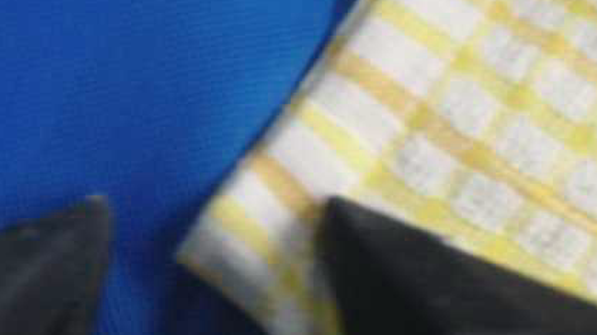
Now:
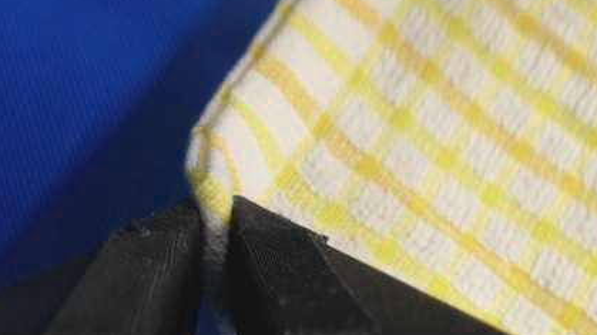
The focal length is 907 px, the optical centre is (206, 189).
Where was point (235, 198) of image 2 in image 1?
moved
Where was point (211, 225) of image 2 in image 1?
moved
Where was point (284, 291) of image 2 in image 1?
on the gripper
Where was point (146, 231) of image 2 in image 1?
on the gripper
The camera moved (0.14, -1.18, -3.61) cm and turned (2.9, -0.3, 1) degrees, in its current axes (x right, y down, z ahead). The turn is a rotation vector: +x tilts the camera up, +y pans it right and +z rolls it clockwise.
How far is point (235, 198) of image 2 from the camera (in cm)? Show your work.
Match in image 1: it moved, so can't triangulate
Estimated depth ≈ 15.7 cm
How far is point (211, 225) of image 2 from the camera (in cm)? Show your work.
Match in image 1: it moved, so can't triangulate
Estimated depth ≈ 14.6 cm
